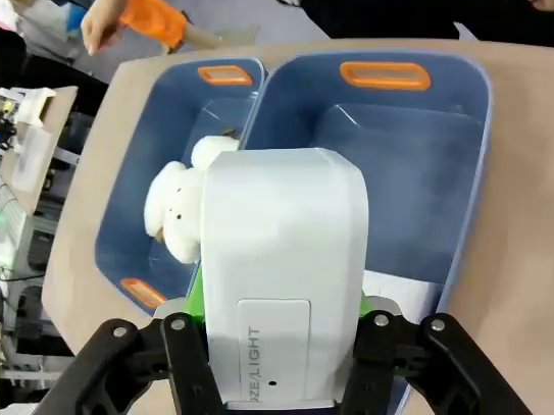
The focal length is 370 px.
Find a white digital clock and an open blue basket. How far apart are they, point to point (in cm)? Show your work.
White digital clock: pixel (285, 272), depth ≈ 9.2 cm
Open blue basket: pixel (466, 130), depth ≈ 28.9 cm
Difference across the image ≈ 18.3 cm
Depth difference = 28.9 - 9.2 = 19.7 cm
Total distance = sqrt(difference across the image^2 + depth difference^2) = sqrt(18.3^2 + 19.7^2) = 26.9 cm
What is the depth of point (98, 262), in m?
0.428
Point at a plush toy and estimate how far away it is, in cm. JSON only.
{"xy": [172, 212], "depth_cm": 35.1}
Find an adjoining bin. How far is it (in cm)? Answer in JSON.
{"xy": [141, 200], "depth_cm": 48.0}
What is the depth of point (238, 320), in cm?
9.5
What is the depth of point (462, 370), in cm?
7.8
